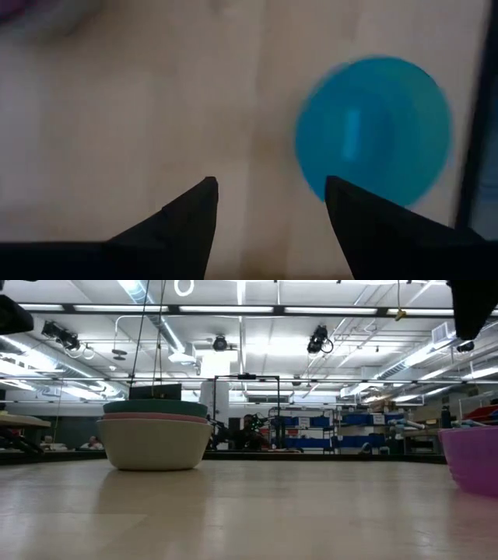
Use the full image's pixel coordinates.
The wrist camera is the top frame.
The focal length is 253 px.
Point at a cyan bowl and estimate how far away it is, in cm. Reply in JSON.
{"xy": [373, 128], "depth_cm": 22.4}
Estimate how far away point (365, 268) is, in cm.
7.7
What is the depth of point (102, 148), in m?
0.213
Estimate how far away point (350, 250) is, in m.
0.084
